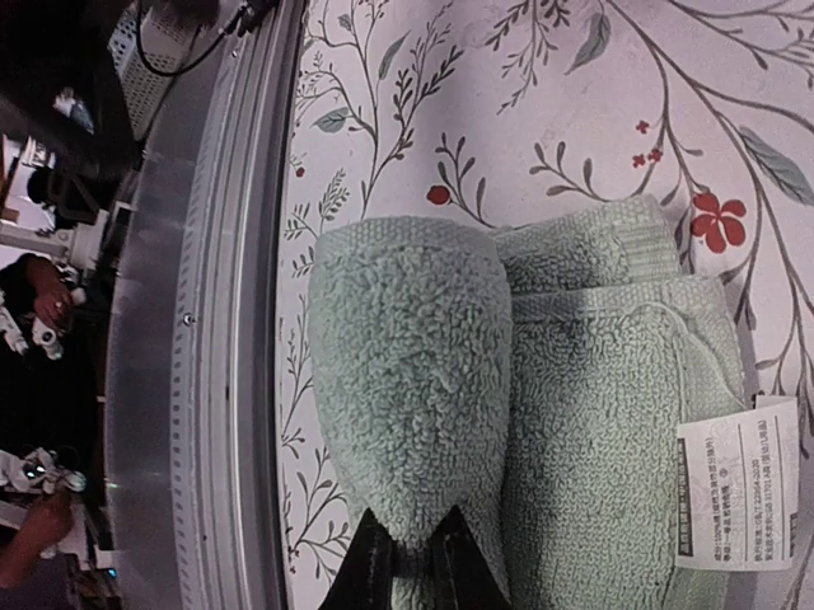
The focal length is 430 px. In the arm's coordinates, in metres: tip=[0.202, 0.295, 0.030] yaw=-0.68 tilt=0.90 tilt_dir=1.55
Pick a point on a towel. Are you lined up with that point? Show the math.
Towel: pixel (411, 314)
Going straight down, the gripper lands at: (476, 499)
Offset right in the picture: about 0.013 m, ignoring height (the point only appears left of the landing spot because of the viewpoint)
Offset up in the picture: about 0.046 m
Picture right, in the arm's axes = (cos(yaw), sin(yaw)) = (cos(-0.68), sin(-0.68)) = (0.778, -0.629)
Picture up, in the arm's axes = (-sin(yaw), cos(yaw)) = (0.629, 0.778)
Move = offset right * picture right + offset up * picture up = 0.013 * (0.778, -0.629) + 0.046 * (0.629, 0.778) = (0.039, 0.028) m
Goal = tip + move = (0.202, 0.295) + (0.039, 0.028) = (0.241, 0.323) m
Length of the move = sqrt(0.039^2 + 0.028^2) = 0.048 m
Lined up (within 0.02 m)? 0.048 >= 0.02, so no
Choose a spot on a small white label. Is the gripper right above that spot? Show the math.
Small white label: pixel (739, 460)
Going straight down, the gripper lands at: (476, 499)
Offset right in the picture: about 0.072 m
Offset up in the picture: about 0.012 m
Picture right, in the arm's axes = (cos(yaw), sin(yaw)) = (cos(-0.68), sin(-0.68)) = (0.778, -0.629)
Picture up, in the arm's axes = (-sin(yaw), cos(yaw)) = (0.629, 0.778)
Move = offset right * picture right + offset up * picture up = 0.072 * (0.778, -0.629) + 0.012 * (0.629, 0.778) = (0.064, -0.036) m
Goal = tip + move = (0.202, 0.295) + (0.064, -0.036) = (0.266, 0.259) m
Length of the move = sqrt(0.064^2 + (-0.036)^2) = 0.073 m
Lined up (within 0.02 m)? 0.073 >= 0.02, so no
